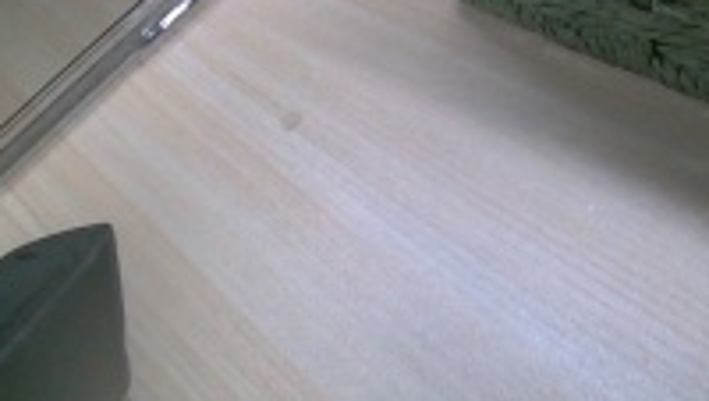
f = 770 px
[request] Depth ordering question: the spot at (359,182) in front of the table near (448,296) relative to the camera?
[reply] no
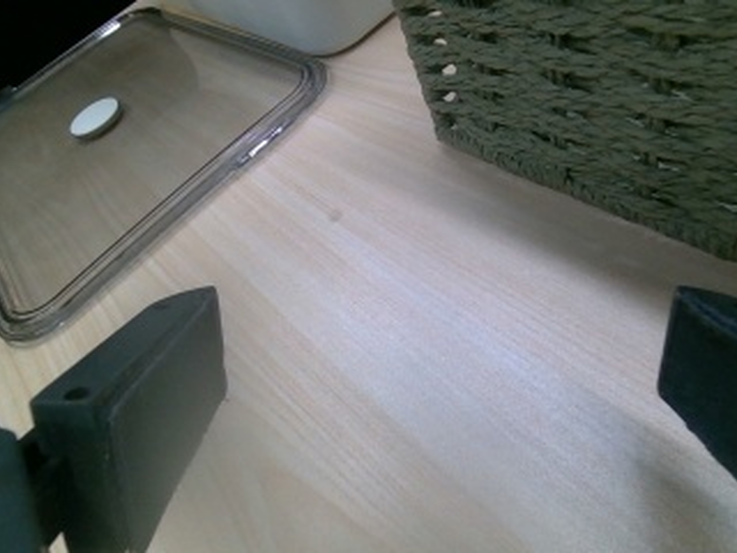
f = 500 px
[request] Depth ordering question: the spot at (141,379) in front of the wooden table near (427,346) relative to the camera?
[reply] yes
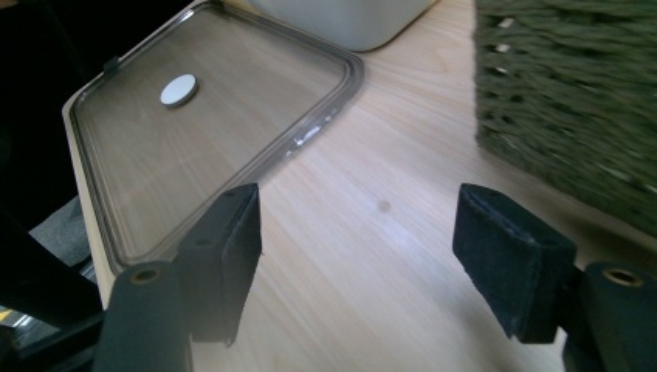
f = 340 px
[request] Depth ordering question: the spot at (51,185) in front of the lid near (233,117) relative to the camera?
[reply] no
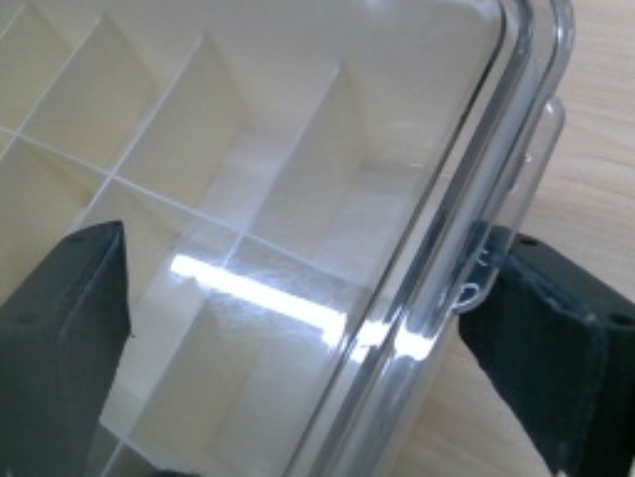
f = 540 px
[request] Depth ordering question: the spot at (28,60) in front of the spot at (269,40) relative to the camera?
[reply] no
